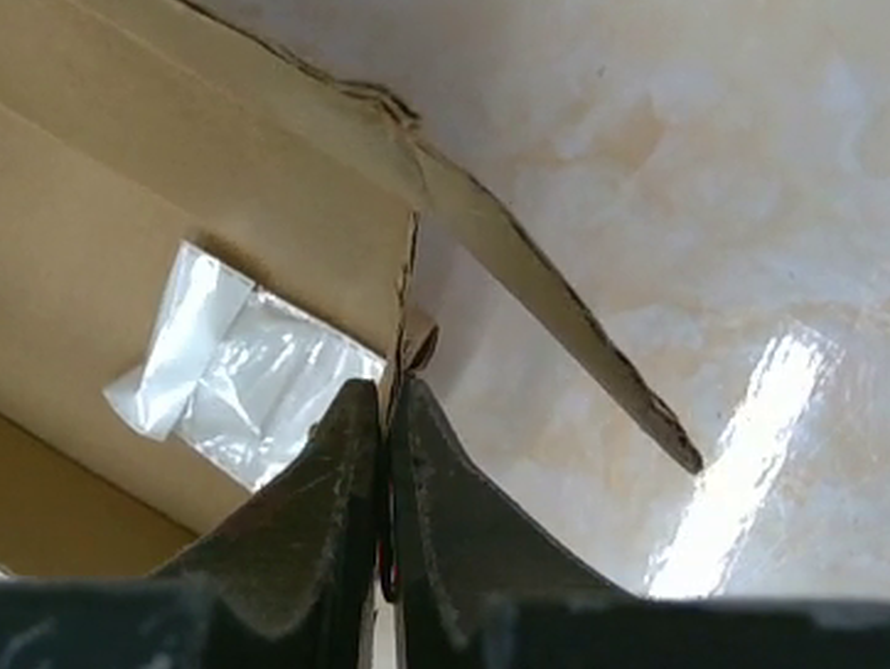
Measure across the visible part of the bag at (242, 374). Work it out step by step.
Real span ≈ 4.8 cm
Opposite edges: (198, 451), (285, 302)
Span in pixels = √((285 − 198)² + (451 − 302)²) = 173 px
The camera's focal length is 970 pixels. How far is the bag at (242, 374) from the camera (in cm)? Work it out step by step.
Distance from the camera = focal length × real span ÷ span in pixels = 970 × 4.8 ÷ 173 = 26.9 cm
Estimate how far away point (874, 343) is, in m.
0.242
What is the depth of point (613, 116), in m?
0.249
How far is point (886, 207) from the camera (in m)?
0.240
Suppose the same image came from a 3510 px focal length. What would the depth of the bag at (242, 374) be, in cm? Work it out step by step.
Distance from the camera = focal length × real span ÷ span in pixels = 3510 × 4.8 ÷ 173 = 97.4 cm
